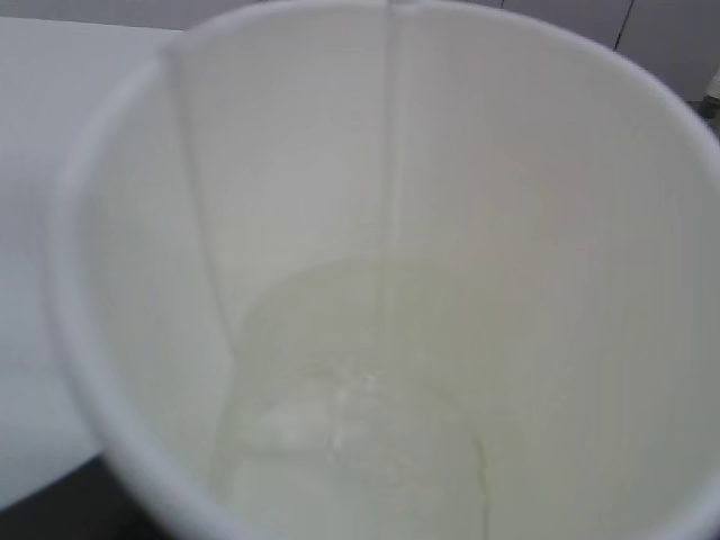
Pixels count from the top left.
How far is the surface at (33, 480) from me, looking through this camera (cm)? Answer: The depth is 19 cm.
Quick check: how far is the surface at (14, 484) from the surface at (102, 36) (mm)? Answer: ~366 mm
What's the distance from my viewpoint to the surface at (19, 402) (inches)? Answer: About 8 in.
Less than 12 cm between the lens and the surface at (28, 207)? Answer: no
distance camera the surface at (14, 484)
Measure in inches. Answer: Depth: 7 in.
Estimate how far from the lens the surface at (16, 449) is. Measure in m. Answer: I'd say 0.20 m.
